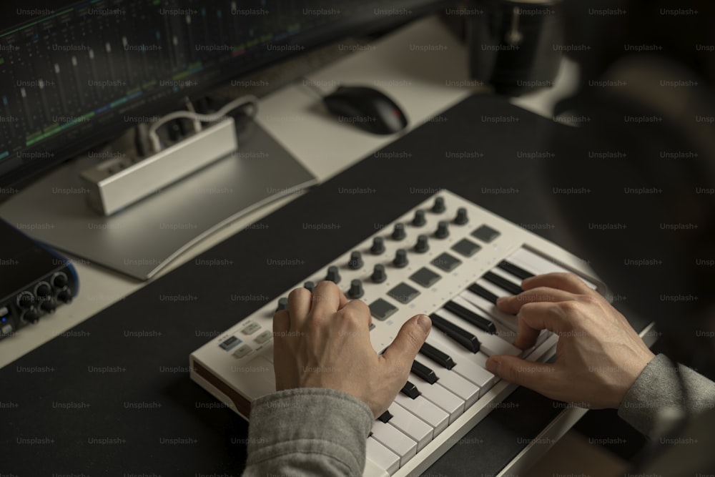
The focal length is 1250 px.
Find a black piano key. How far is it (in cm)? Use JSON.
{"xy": [470, 317], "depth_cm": 103.1}
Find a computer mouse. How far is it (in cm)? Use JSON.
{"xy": [366, 109], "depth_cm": 128.2}
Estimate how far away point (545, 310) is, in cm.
99.5
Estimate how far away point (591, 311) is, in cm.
99.7
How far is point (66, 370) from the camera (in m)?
1.022
